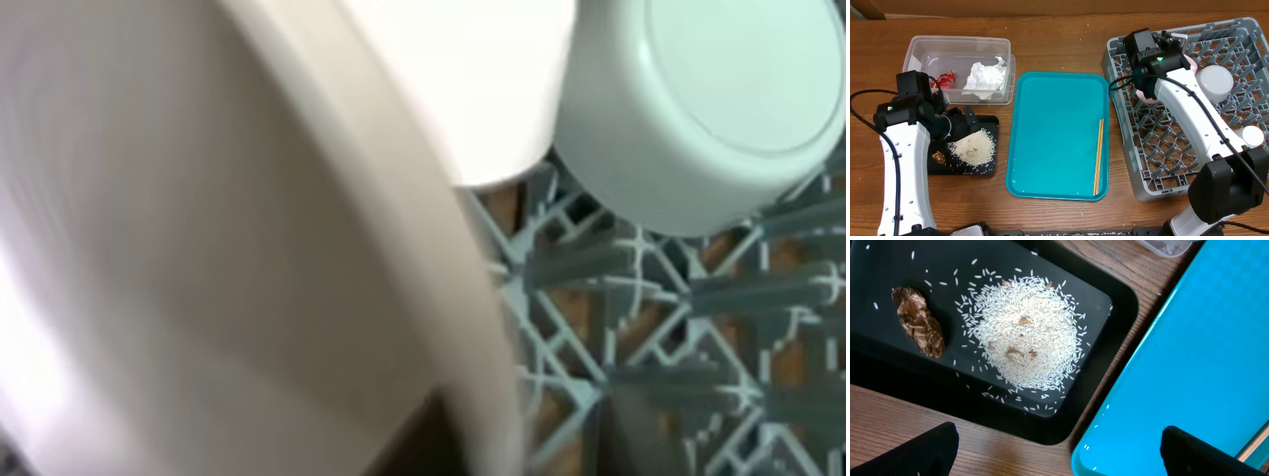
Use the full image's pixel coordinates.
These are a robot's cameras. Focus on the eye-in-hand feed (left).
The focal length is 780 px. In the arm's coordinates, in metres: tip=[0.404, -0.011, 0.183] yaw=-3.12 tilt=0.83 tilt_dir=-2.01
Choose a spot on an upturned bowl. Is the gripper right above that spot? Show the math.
Upturned bowl: pixel (729, 59)
Where the gripper would land: (295, 396)
Offset right in the picture ≈ 0.111 m
Offset up in the picture ≈ 0.104 m
Picture right, in the arm's axes = (cos(yaw), sin(yaw)) = (cos(-3.12), sin(-3.12)) = (-1.000, -0.022)
Picture up, in the arm's axes = (-sin(yaw), cos(yaw)) = (0.022, -1.000)
Move = offset right × picture right + offset up × picture up = 0.111 × (-1.000, -0.022) + 0.104 × (0.022, -1.000) = (-0.109, -0.106) m
New position = tip + move = (0.404, -0.011) + (-0.109, -0.106) = (0.295, -0.117) m
Length of the move = √((-0.109)² + (-0.106)²) = 0.152 m
Lined up (within 0.02 m)? 0.152 ≥ 0.02, so no
